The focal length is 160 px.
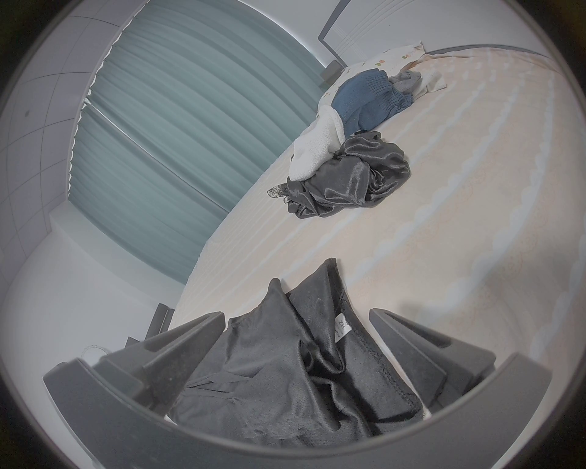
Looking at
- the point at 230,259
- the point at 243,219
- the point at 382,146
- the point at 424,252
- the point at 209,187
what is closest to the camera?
the point at 424,252

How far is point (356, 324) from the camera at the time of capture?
0.126 metres

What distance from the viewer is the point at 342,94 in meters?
0.255

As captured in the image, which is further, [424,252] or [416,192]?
[416,192]

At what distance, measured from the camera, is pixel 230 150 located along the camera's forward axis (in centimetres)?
132.7

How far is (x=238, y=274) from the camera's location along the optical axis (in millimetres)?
394

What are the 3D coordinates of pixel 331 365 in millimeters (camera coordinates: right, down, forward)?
(33, 110, 108)

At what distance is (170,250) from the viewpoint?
1.794m

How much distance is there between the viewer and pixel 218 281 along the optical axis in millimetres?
488

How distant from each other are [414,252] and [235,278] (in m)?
0.395

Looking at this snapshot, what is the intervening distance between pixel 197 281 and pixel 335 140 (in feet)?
2.962

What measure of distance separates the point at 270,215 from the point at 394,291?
39.3 centimetres

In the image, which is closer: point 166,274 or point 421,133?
point 421,133

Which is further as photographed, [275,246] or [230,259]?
[230,259]

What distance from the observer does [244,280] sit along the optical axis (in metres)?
0.349

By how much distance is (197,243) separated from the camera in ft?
5.944

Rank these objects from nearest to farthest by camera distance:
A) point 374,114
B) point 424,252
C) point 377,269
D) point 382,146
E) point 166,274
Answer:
1. point 424,252
2. point 377,269
3. point 382,146
4. point 374,114
5. point 166,274

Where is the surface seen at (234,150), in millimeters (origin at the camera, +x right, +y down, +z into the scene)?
(-551, -790, 1338)

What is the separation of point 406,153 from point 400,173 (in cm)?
5.7

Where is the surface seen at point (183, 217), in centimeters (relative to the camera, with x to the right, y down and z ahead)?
(-125.9, -19.2, 158.8)

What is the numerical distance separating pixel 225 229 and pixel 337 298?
0.978m

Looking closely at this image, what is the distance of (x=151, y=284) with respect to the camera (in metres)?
1.793

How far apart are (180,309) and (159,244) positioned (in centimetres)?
148.1
